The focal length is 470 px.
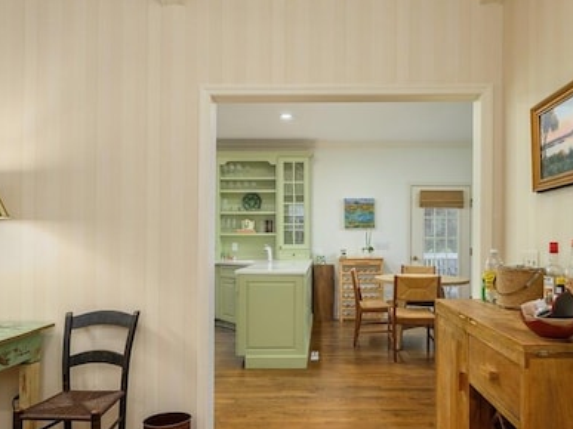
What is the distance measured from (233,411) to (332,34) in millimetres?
2592

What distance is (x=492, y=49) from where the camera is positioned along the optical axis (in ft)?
8.53

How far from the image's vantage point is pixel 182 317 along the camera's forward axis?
2.70m

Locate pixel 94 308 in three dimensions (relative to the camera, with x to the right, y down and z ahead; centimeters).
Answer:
(-108, 54, 276)

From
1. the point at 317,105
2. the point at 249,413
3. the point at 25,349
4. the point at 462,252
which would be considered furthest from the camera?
the point at 462,252

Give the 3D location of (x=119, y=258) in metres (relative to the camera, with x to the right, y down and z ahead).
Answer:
(-0.94, 0.25, 2.76)

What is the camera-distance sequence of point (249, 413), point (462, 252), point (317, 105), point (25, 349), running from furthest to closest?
point (462, 252) → point (317, 105) → point (249, 413) → point (25, 349)

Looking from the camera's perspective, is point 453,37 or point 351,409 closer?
point 453,37

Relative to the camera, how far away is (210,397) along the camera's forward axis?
2.73 m

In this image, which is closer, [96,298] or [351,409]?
[96,298]

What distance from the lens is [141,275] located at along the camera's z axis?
274 centimetres

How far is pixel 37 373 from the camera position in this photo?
2663 mm

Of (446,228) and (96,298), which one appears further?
(446,228)

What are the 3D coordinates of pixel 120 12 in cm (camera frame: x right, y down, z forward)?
(-92, -113, 280)

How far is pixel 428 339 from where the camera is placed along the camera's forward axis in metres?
4.85

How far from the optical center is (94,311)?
2733 mm

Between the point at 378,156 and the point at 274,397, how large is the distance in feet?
14.6

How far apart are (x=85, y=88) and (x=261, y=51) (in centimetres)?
102

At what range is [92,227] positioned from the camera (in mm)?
2779

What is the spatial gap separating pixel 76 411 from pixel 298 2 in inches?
95.1

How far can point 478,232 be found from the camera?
260 cm

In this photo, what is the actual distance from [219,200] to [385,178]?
8.24ft

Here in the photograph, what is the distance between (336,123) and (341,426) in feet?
12.9
